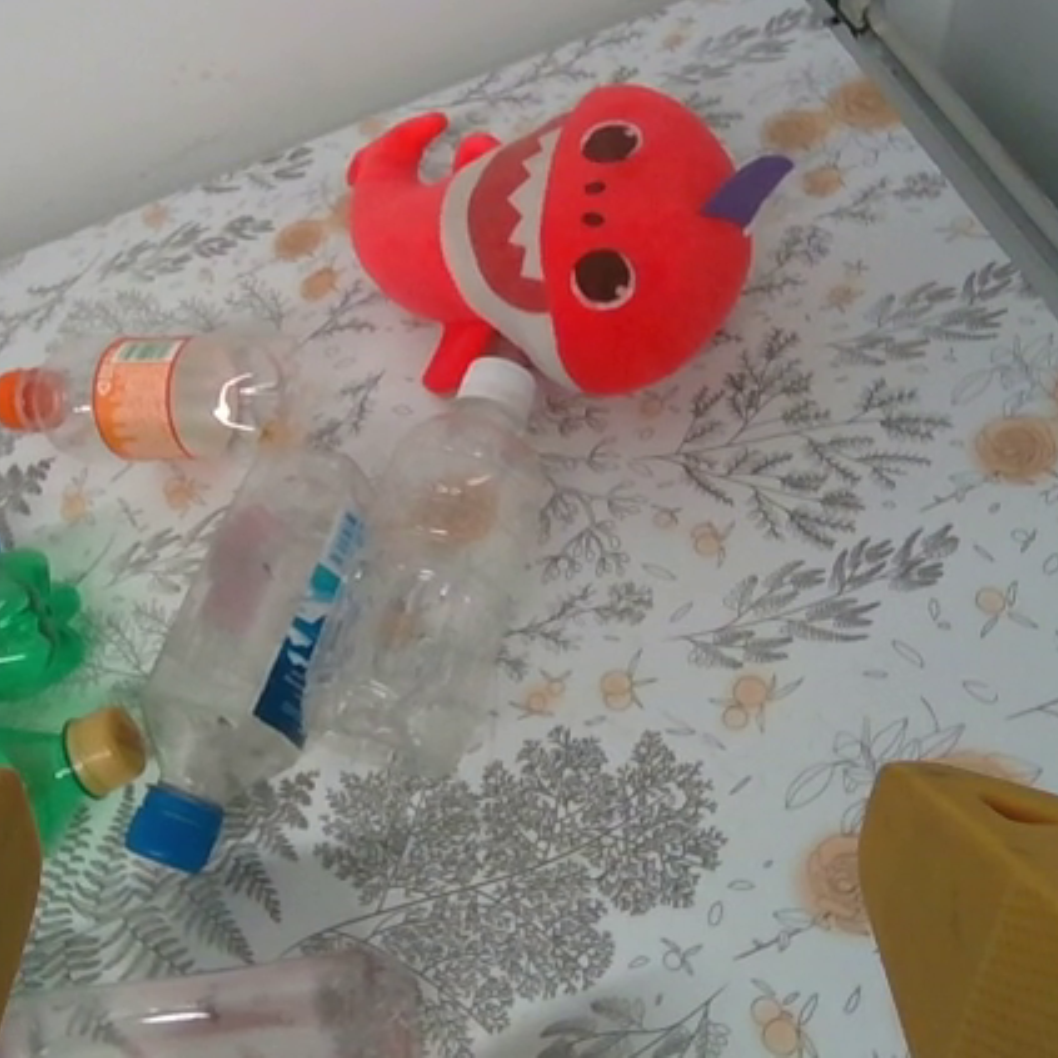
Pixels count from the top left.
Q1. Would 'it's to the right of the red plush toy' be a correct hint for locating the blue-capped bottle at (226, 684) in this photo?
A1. No.

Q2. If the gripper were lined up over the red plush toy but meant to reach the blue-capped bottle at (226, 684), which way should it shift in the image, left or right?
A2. Left.

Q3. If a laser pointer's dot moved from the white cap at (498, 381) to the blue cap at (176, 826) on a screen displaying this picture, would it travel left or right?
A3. Left.

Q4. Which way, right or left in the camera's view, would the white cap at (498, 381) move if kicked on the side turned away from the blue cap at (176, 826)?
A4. Left.

